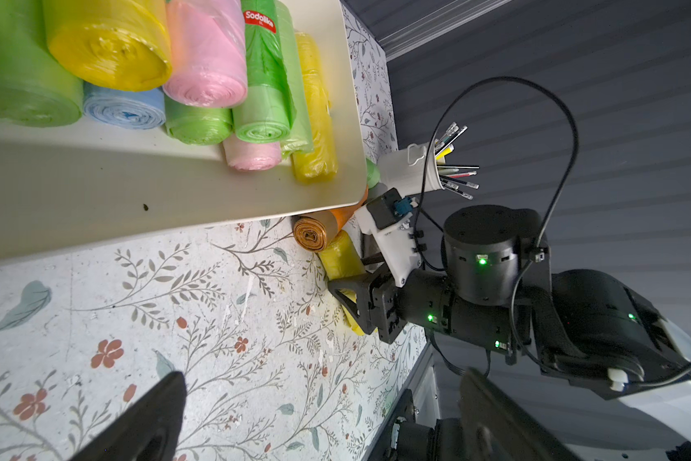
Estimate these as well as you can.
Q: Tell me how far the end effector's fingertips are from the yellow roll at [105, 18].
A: 16.3 centimeters, roughly.
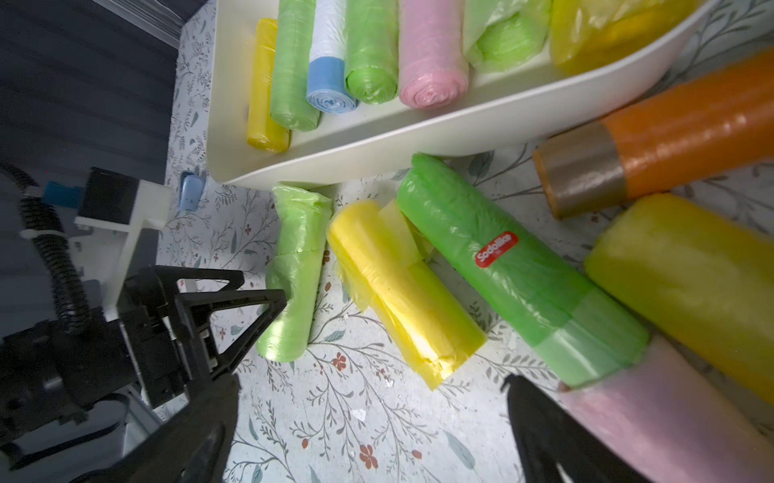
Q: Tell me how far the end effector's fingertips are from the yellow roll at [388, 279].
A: 8.7 centimeters, roughly.
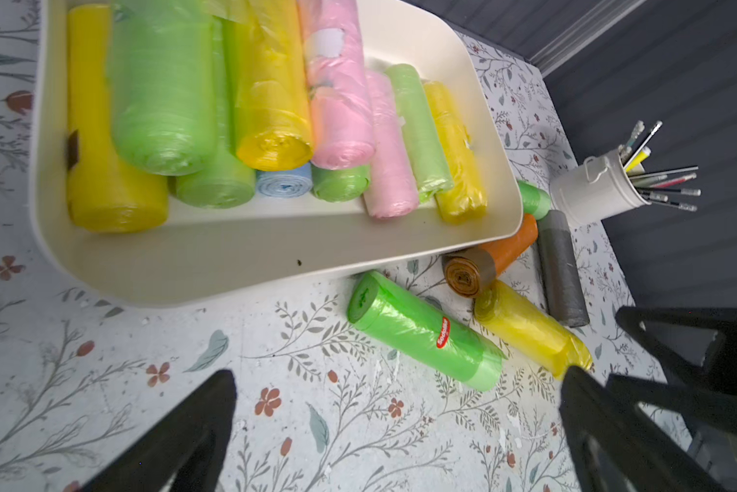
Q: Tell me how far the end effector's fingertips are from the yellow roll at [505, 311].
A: 26.6 centimeters, roughly.
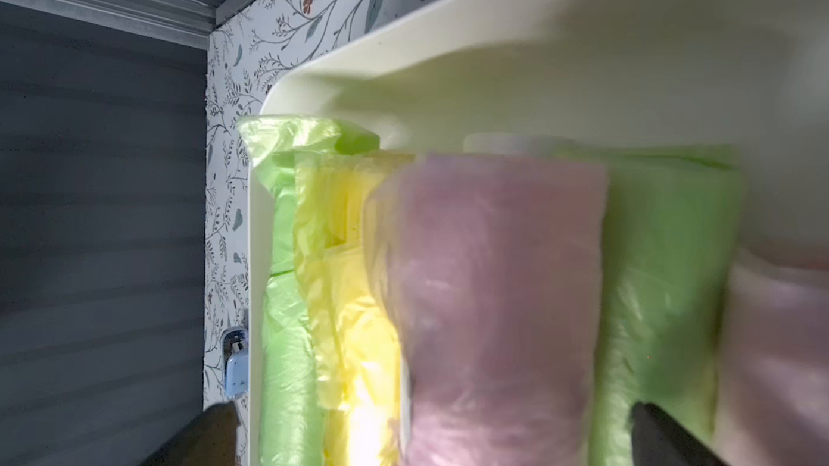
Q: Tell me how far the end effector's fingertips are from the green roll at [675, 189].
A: 7.7 centimeters, roughly.
